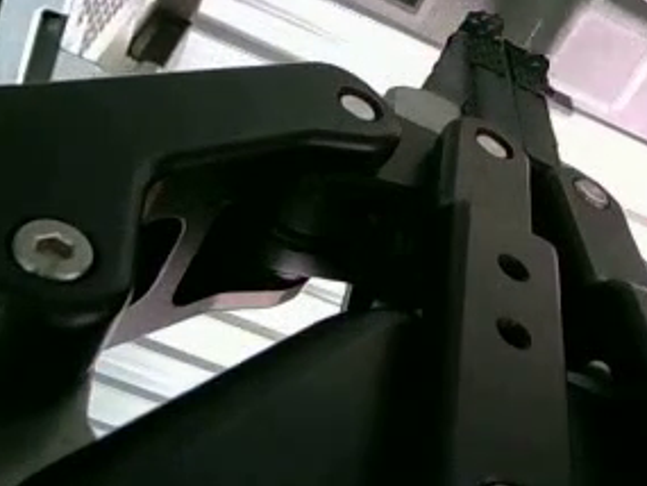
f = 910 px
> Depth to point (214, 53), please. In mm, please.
405 mm.
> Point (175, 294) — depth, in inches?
4.2 in.
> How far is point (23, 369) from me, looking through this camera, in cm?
7.4 cm.
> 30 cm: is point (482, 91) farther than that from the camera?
No.
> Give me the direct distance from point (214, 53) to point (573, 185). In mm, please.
304 mm.
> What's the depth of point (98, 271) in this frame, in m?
0.076 m.
